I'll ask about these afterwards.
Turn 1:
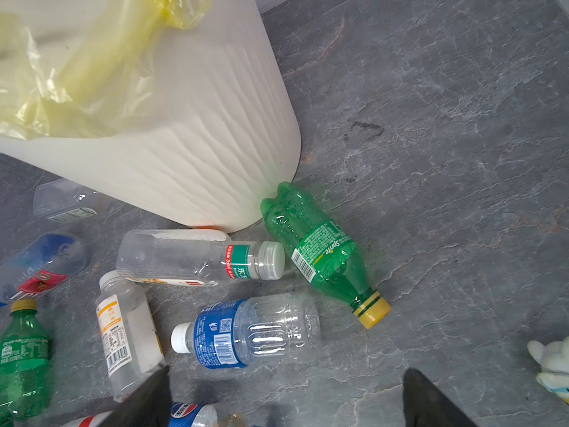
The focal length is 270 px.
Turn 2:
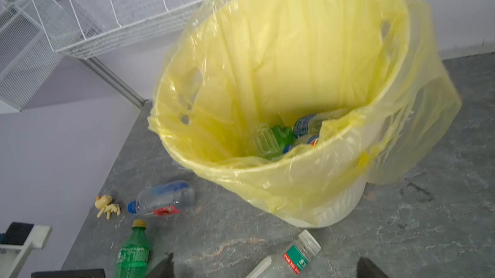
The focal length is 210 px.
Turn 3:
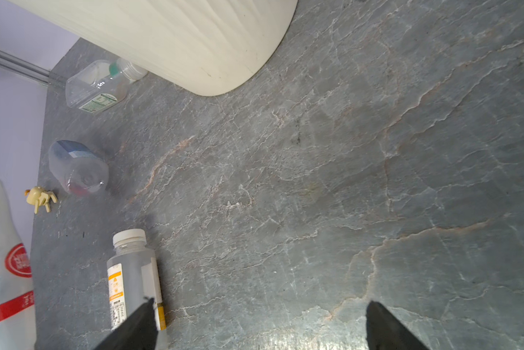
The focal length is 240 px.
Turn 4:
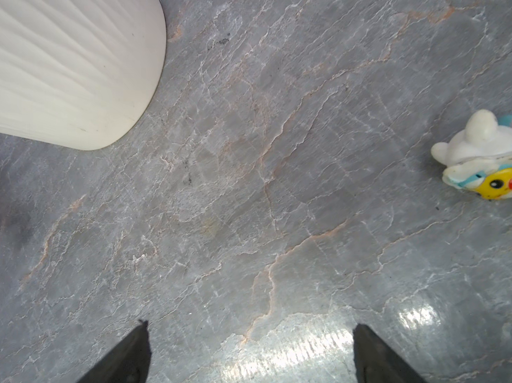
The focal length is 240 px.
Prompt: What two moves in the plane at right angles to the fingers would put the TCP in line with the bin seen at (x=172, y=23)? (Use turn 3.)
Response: 7.2 cm to the left and 10.3 cm up

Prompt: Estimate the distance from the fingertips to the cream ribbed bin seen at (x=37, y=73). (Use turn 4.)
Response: 23.7 cm

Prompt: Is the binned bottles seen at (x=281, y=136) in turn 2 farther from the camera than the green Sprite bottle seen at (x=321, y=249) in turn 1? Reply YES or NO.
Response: YES

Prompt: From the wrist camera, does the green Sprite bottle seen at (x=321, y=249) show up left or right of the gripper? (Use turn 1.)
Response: right

